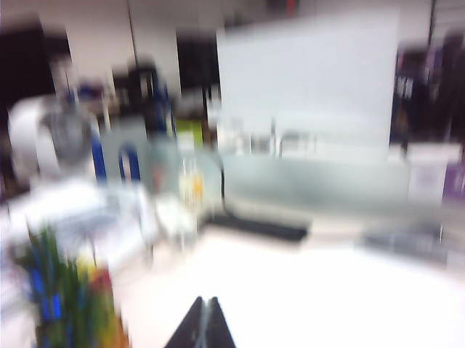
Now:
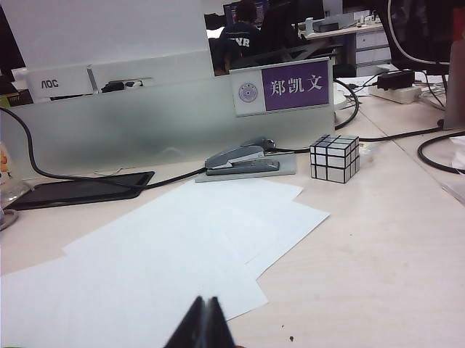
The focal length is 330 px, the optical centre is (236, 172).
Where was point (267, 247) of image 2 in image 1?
out of view
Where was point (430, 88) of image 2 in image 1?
out of view
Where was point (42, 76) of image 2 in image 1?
[232, 116]
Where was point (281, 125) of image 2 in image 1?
[455, 216]
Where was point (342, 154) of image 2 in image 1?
out of view
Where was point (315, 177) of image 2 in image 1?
out of view
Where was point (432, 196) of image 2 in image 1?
out of view
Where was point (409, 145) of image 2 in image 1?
out of view
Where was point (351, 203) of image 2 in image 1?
out of view
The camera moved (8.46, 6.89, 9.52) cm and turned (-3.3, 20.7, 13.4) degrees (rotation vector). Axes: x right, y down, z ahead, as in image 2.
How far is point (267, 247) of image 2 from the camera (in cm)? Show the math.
Same point in image 1: out of view, so can't triangulate
Estimated depth: about 39.5 cm
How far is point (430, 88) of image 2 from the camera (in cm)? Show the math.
Same point in image 1: out of view, so can't triangulate
Estimated depth: about 85.6 cm
